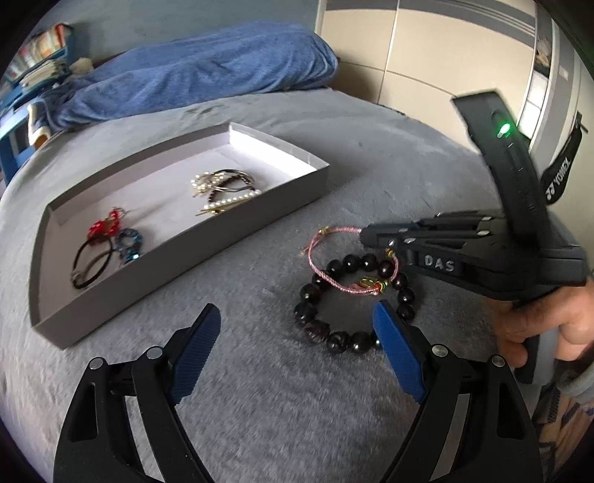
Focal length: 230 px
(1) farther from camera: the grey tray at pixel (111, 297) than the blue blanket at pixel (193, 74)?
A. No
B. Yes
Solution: A
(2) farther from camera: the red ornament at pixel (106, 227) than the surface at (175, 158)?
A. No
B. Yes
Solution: A
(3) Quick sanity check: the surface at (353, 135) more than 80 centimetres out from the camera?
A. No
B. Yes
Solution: A
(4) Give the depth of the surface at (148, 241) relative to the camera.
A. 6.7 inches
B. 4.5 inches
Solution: A
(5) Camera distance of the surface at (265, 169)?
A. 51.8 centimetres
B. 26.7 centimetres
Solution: B
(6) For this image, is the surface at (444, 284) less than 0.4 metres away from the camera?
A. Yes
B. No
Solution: A
